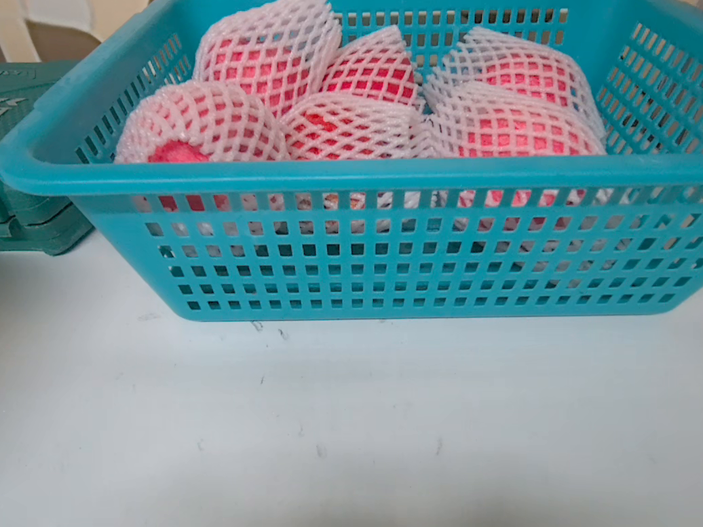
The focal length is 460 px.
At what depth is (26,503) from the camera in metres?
0.179

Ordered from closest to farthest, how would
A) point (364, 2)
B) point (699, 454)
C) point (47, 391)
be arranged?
point (699, 454), point (47, 391), point (364, 2)

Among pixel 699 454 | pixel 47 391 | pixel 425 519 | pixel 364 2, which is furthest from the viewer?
pixel 364 2

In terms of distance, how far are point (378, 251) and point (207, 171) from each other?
8.6cm

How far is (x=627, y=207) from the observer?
19.2 centimetres

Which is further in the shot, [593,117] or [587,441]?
[593,117]

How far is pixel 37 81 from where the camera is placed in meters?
0.369

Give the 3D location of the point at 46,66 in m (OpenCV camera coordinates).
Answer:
(-0.255, -0.151, 0.391)

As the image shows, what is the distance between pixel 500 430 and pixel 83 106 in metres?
0.240

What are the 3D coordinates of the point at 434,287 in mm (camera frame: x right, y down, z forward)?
(42, 12, 231)

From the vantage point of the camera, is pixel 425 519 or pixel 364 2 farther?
pixel 364 2

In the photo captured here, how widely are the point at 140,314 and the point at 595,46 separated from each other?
37.0 cm

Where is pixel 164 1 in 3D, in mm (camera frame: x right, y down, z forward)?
(-131, -168, 332)

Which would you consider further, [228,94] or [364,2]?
[364,2]

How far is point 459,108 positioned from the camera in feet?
0.922

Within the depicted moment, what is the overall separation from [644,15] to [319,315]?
29.0cm

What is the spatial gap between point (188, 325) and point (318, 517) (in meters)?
0.127

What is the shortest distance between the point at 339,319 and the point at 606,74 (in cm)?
27.5

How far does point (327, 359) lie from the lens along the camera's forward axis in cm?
23.5

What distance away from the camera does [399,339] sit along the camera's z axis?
246 mm

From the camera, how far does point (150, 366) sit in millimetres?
232

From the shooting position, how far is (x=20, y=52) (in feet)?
1.358

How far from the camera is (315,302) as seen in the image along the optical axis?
0.244 metres
